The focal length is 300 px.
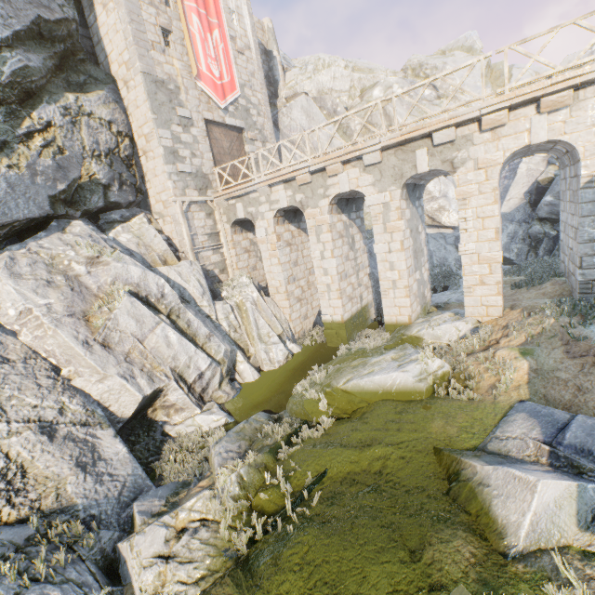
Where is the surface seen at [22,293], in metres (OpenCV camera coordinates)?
(-7.93, -0.12, 8.59)

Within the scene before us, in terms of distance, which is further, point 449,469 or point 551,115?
point 551,115

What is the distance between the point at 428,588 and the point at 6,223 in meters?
13.1

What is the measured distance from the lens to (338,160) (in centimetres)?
1145

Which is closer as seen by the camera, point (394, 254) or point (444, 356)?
point (444, 356)

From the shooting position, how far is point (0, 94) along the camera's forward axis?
9359mm

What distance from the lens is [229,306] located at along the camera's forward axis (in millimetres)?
14031

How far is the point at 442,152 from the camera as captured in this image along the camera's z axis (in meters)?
9.77

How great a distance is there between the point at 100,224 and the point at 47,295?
5378 mm

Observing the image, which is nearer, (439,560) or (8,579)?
(439,560)

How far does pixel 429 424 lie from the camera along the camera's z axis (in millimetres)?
6543

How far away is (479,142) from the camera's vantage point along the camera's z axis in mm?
9188

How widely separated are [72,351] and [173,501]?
509 cm

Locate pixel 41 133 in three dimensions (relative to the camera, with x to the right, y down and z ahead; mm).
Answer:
(-8818, -5649, 10242)

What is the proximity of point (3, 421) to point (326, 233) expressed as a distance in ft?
38.2

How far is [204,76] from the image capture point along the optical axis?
1545 centimetres

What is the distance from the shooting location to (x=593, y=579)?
3.52 meters

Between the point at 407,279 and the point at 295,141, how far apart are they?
1701 centimetres

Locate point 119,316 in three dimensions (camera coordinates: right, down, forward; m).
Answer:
(-5.77, 0.62, 9.64)

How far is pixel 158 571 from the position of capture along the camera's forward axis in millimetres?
5293

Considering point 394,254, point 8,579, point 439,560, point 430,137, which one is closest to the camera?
point 439,560

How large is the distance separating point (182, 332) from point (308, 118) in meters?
21.1

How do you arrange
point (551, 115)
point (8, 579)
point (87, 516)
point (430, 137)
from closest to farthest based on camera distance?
1. point (8, 579)
2. point (87, 516)
3. point (551, 115)
4. point (430, 137)
